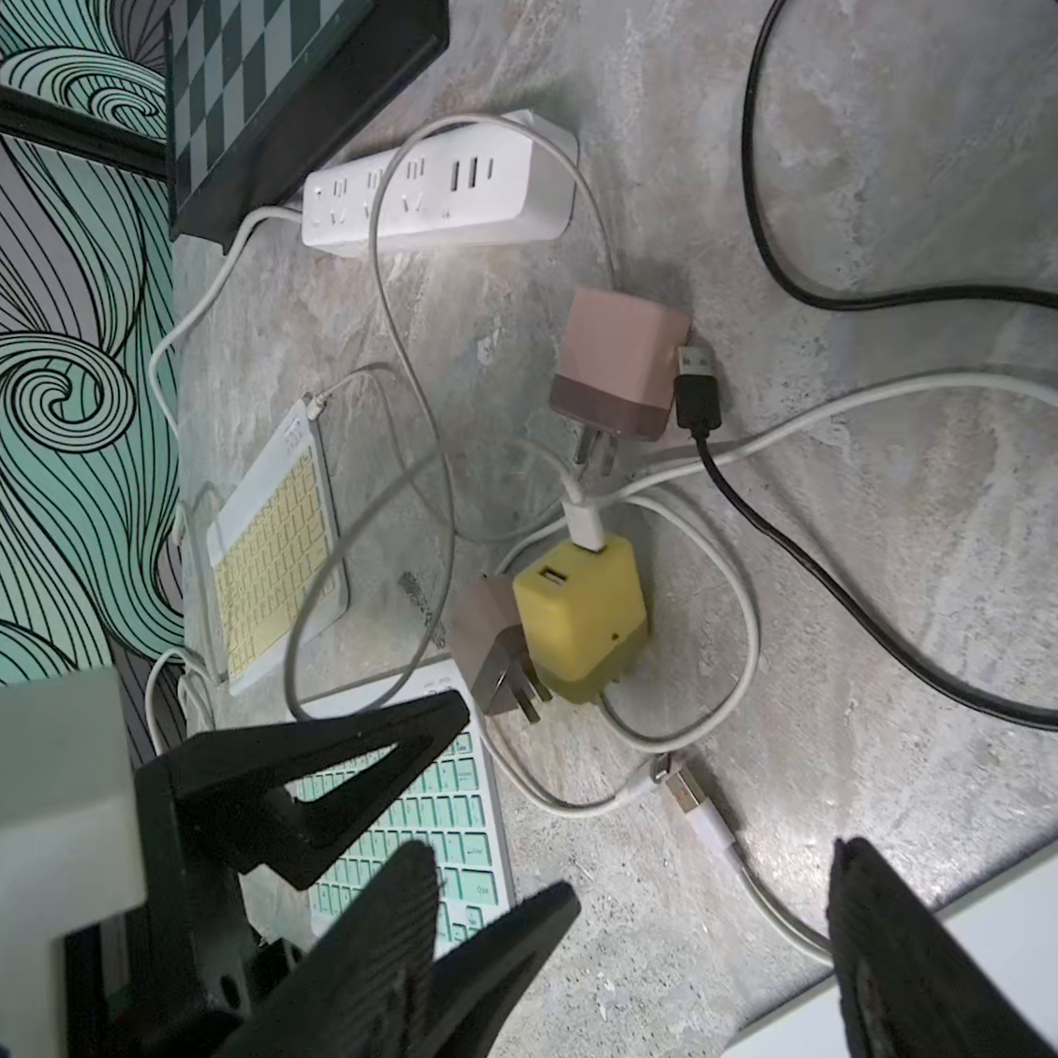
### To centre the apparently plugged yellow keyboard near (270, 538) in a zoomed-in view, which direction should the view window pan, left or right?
left

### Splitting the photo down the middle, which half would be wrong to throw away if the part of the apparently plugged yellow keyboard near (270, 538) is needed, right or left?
left

